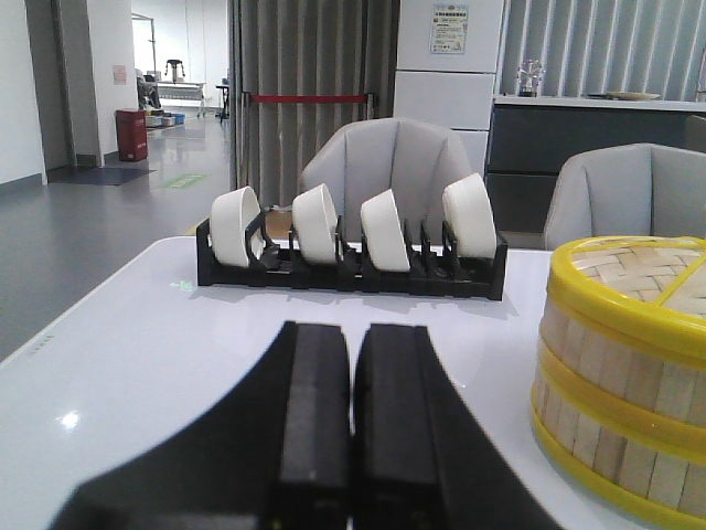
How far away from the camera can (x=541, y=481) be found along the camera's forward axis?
0.39 m

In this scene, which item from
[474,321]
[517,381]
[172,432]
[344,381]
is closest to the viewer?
[344,381]

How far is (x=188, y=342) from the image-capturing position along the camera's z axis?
0.56 m

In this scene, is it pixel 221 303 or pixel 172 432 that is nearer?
pixel 172 432

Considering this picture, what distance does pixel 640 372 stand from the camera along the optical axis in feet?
1.12

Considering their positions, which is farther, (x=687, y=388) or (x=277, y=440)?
(x=687, y=388)

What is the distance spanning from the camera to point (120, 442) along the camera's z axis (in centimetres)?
40.9

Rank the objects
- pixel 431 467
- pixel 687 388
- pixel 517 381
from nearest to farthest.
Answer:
pixel 431 467 < pixel 687 388 < pixel 517 381

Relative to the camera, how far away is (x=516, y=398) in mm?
491

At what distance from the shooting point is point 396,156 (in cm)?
157.1

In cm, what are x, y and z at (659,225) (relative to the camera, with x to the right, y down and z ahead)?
(60.5, -2.9, 108.1)

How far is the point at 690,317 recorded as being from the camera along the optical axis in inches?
12.77

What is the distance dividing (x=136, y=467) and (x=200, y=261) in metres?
0.66

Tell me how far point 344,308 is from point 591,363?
33.9 centimetres

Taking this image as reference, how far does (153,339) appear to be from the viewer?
569 millimetres

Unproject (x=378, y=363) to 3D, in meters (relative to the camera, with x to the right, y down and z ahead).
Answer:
(0.005, 0.022, 0.098)

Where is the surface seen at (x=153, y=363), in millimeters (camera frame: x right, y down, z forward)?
(-192, 118, 522)

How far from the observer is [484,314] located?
0.67m

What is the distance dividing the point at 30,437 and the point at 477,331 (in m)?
0.44

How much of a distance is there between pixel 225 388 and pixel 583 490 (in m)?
0.30

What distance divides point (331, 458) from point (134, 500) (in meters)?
0.03

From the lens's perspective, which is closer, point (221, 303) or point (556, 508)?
point (556, 508)

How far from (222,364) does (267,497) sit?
0.48m
